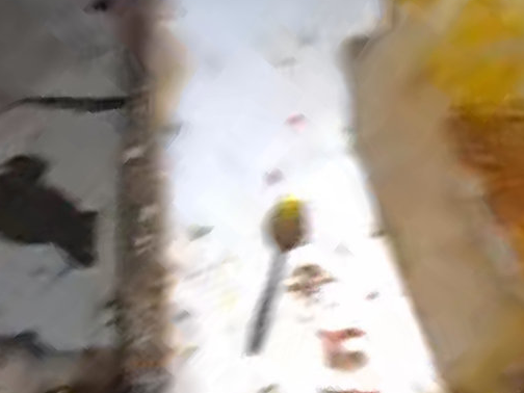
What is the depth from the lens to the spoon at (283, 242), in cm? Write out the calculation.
Edge pixels: (284, 195), (259, 352)
Real span parallel to the image plane: about 14.4 cm
Span in pixels = sqrt((284 - 259)^2 + (352 - 195)^2) = 159 px
Focal length: about 750 px
Depth = focal length * real span / span in pixels = 750 * 14.4 / 159 = 67.9 cm
